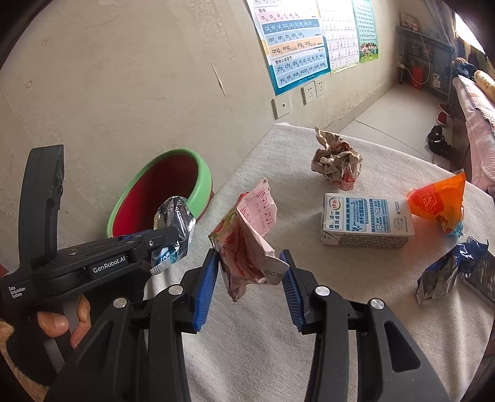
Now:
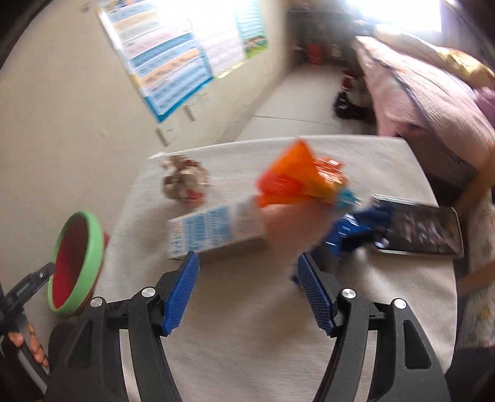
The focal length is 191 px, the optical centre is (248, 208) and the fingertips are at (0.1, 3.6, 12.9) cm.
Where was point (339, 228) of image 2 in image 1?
[458, 251]
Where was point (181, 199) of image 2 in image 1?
[331, 177]
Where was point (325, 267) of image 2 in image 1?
[435, 280]
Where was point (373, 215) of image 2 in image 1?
[479, 252]
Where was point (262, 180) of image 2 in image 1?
[419, 191]
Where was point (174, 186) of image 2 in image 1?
[332, 162]
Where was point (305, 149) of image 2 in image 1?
[462, 180]
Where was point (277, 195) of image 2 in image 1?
[420, 207]
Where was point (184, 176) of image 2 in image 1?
[350, 156]
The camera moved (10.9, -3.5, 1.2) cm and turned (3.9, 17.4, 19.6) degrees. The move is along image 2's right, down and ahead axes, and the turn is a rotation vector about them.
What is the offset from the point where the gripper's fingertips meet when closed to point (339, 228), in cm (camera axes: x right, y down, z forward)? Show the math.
Same point in image 1: (458, 251)
Lens distortion: too large to triangulate
Depth ≈ 15.1 cm
Right of the camera ≈ 7.9 cm
Down from the camera ≈ 1.7 cm
Offset = (right, down, depth) − fingertips = (7.9, 1.7, 15.1) − (0.1, 3.6, 12.9) = (7.8, -1.9, 2.2) cm
Is that point where the fingertips would close? no
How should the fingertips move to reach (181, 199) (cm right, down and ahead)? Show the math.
Same point in image 1: (331, 177)
Lens distortion: too large to triangulate
Depth ≈ 23.5 cm
Right of the camera ≈ -8.6 cm
Down from the camera ≈ -1.2 cm
Offset = (right, down, depth) − fingertips = (-8.6, -1.2, 23.5) − (0.1, 3.6, 12.9) = (-8.7, -4.8, 10.6) cm
Is that point where the fingertips would close? no
